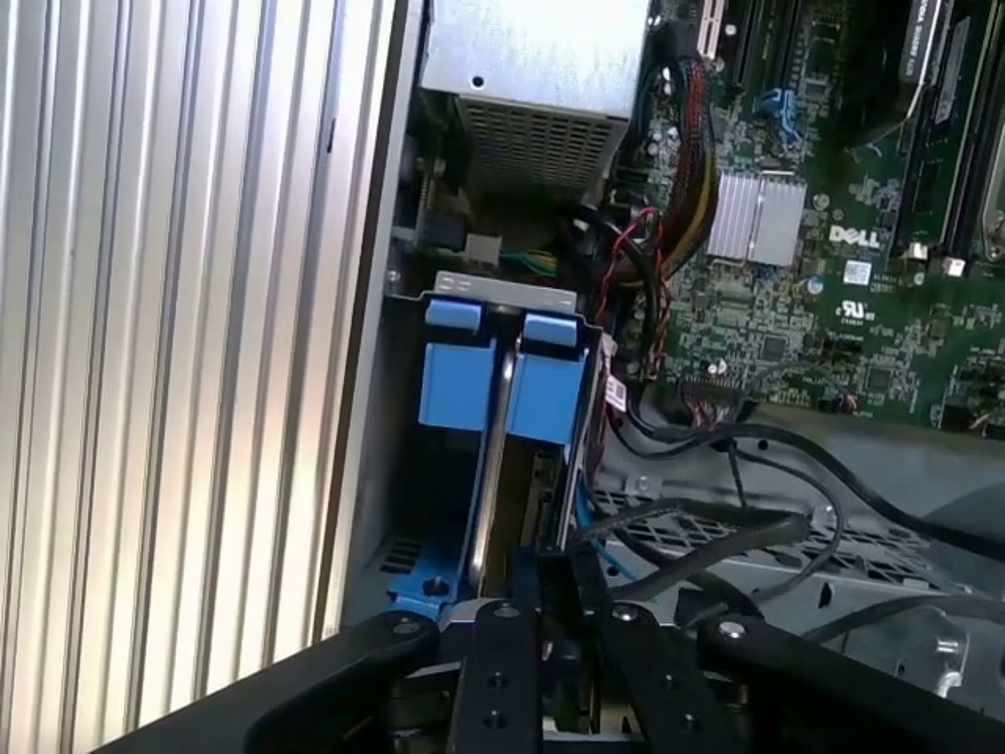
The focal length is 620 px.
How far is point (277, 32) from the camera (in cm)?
33.7
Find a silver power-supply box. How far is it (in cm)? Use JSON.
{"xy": [539, 71], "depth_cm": 18.0}
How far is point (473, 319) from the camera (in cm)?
19.2
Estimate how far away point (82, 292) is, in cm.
34.7
